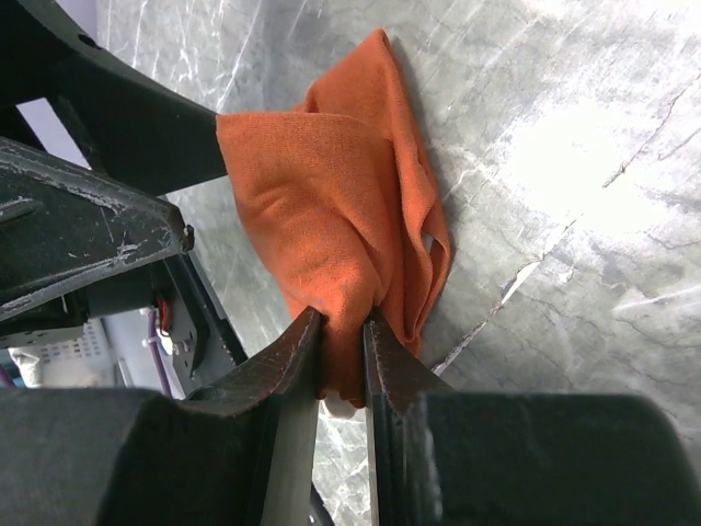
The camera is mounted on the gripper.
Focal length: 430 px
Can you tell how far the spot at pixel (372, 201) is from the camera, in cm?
It's about 12.9 cm away.

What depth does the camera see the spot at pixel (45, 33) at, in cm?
It's about 15.2 cm away.

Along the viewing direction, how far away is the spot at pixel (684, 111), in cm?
I'd say 8.5 cm.

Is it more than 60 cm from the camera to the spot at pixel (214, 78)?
No.

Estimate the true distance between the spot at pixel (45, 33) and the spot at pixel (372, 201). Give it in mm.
Just about 134 mm.

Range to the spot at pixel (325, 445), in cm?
Somewhere near 22.0 cm.

